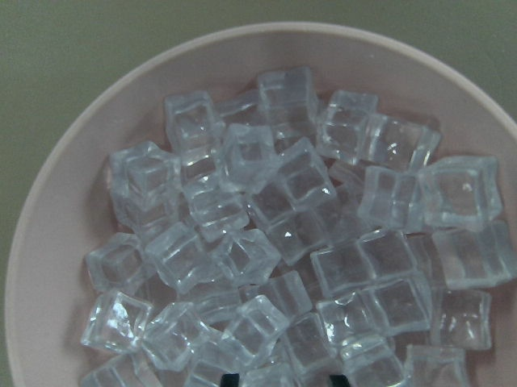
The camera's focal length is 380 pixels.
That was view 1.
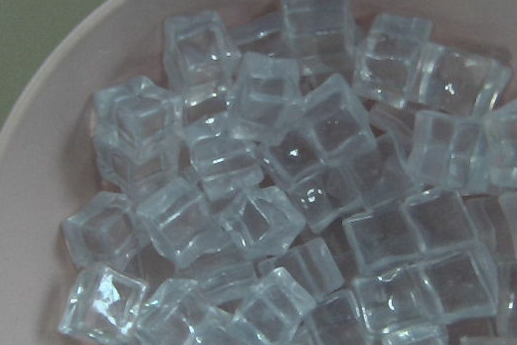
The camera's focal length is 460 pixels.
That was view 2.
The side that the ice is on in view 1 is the left.
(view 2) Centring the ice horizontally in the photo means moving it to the right.
